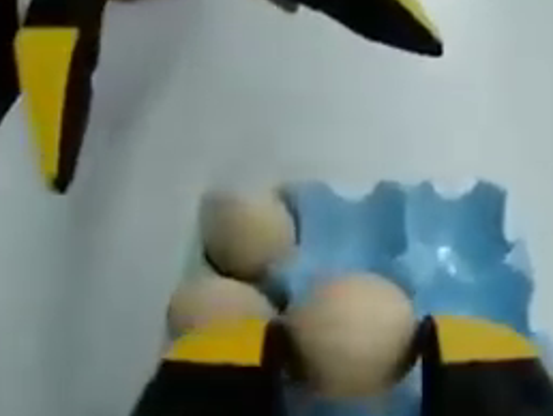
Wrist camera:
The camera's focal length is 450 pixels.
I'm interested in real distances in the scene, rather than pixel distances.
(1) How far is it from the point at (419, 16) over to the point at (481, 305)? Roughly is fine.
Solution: The distance is about 5 inches.
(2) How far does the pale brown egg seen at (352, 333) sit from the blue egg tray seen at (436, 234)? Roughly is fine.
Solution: That's roughly 4 inches.
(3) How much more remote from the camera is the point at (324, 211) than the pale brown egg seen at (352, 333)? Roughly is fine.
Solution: I'd say 4 inches.
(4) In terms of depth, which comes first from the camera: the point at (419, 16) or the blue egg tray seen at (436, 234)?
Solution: The point at (419, 16) is closer to the camera.
